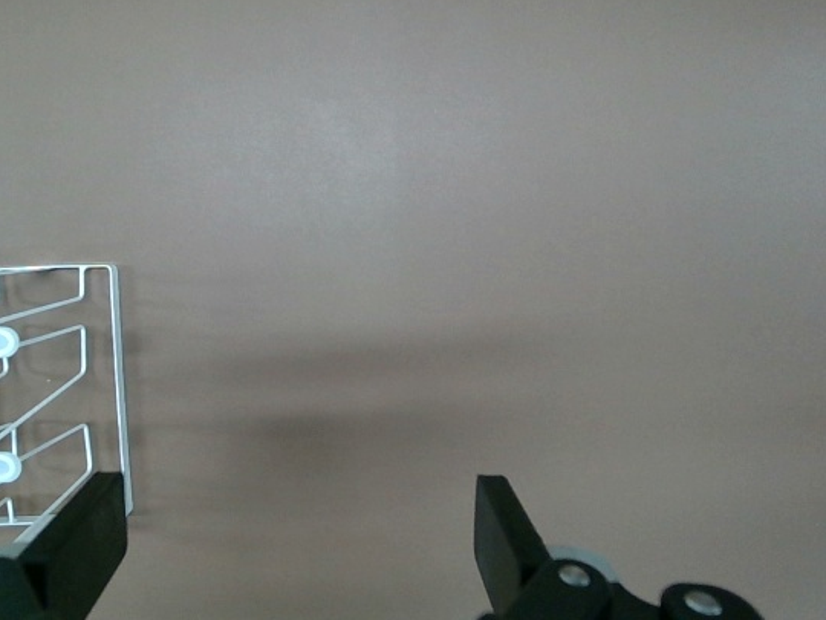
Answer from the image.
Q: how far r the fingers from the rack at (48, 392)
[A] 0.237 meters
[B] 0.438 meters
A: [B]
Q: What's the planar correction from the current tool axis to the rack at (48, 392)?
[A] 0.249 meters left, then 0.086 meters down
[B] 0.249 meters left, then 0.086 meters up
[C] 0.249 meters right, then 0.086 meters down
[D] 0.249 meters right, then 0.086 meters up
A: [A]
